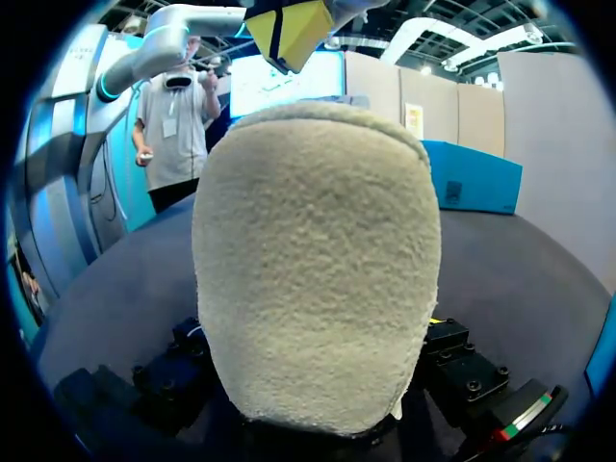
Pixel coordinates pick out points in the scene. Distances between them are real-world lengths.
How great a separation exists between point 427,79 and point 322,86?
1319mm

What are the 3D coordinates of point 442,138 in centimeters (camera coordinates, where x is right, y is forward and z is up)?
(144.0, 190.5, 117.9)

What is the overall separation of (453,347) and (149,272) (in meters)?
0.29

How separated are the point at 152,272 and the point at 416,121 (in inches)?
97.20

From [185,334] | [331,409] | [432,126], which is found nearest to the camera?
[331,409]

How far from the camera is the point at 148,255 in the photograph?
210 millimetres

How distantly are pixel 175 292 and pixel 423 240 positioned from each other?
208 millimetres

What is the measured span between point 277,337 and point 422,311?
40mm

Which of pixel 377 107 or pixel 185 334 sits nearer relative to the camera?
pixel 185 334

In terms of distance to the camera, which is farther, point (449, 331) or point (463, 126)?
point (463, 126)

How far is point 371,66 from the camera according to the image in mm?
1478

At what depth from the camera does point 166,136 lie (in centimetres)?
70.6

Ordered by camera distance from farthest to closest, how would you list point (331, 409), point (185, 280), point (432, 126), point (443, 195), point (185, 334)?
point (432, 126)
point (443, 195)
point (185, 280)
point (185, 334)
point (331, 409)

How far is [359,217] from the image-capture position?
0.04 meters

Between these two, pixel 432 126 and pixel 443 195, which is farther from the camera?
pixel 432 126

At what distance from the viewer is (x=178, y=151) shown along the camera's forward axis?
2.504ft

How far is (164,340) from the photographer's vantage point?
0.344ft

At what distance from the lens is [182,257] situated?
0.692 ft

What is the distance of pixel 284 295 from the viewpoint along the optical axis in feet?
0.15

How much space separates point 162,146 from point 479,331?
1.23 meters

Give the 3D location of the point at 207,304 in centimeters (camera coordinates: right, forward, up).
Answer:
(-3.4, 5.1, -2.0)

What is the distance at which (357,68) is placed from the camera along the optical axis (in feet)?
4.79

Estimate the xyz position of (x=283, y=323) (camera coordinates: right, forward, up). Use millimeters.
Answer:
(-9, 45, -21)
